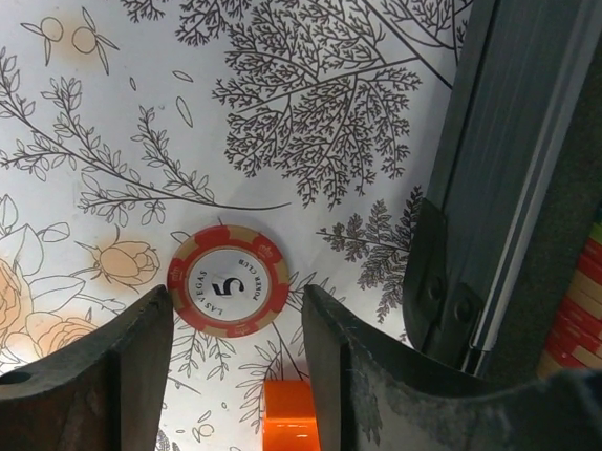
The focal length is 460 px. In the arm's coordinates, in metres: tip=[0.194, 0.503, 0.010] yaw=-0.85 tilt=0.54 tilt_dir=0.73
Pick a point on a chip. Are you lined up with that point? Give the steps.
Chip: pixel (227, 275)
Spot straight below the gripper: (236, 292)
Gap right in the picture ≈ -0.004 m
Gap up in the picture ≈ 0.006 m
Picture right, in the arm's axes = (cos(yaw), sin(yaw)) = (cos(-0.85), sin(-0.85)) = (0.660, -0.751)
Picture up, in the arm's axes = (-sin(yaw), cos(yaw)) = (0.751, 0.660)
Move = gap right * picture right + gap up * picture up = -0.004 * (0.660, -0.751) + 0.006 * (0.751, 0.660) = (0.002, 0.007) m
New position = tip + move = (0.194, 0.503) + (0.002, 0.007) = (0.196, 0.510) m
Length of the move = sqrt(0.002^2 + 0.007^2) = 0.007 m
Lined up (within 0.02 m)? 0.007 < 0.02, so yes
